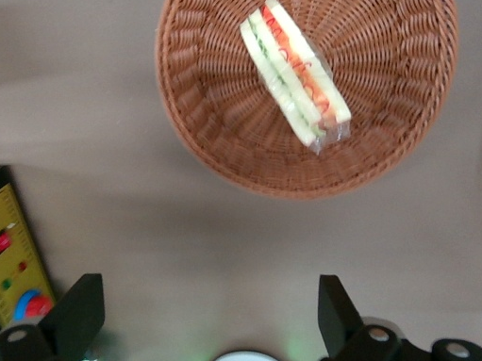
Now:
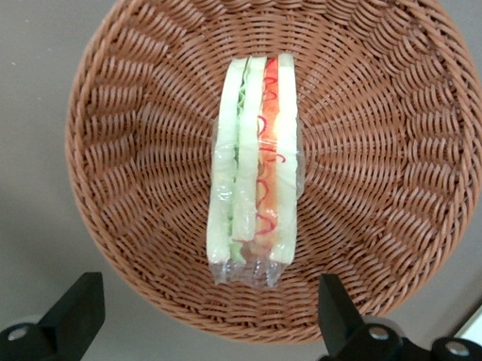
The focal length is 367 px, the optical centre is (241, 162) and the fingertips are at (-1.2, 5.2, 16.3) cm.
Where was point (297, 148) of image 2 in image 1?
[313, 52]
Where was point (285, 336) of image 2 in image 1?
[385, 166]
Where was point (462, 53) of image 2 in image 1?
out of view
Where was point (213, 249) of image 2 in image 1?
[304, 137]
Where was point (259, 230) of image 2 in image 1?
[321, 112]
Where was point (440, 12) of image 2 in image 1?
out of view
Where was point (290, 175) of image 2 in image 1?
[319, 70]
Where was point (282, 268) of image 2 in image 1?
[347, 123]
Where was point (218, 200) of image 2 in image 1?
[289, 111]
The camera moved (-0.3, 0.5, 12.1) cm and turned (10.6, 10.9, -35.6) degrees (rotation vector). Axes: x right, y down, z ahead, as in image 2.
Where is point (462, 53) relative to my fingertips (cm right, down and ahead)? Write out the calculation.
Same point in image 1: out of view, so can't triangulate
Depth ≈ 22.6 cm
Right of the camera ≈ 13.8 cm
Down from the camera ≈ -6.8 cm
Offset = (right, down, depth) - fingertips = (13.8, -6.8, 22.6) - (-1.2, 5.2, 16.3) = (15.0, -12.0, 6.3) cm
Between the fingers? no
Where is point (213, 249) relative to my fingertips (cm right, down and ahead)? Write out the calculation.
Same point in image 1: (304, 137)
Lens distortion: small
Without the rotation = (304, 137) rotated by (-10.6, -10.9, 35.6) degrees = (220, 221)
Disparity in y = 221 - 249 = -28 px
Pixels from centre = 221 - 162 = 59 px
Depth = (focal length · move down - pixels from centre · move ahead) / disparity = (367 · 0.5 - 59 · 12.1) / (-28) = (183.5 - 713.9) / (-28) = -530.4 / (-28) = 18.9 cm
Right of the camera = (x - centre x) · depth / focal length = (213 - 241) · 18.9 / 367 = -1.4 cm
Down from the camera = (y - centre y) · depth / focal length = (249 - 162) · 18.9 / 367 = 4.5 cm
Offset = (right, down, depth) - fingertips = (-1.4, 4.5, 18.9) - (-1.2, 5.2, 16.3) = (-0.2, -0.7, 2.6) cm
Between the fingers? no
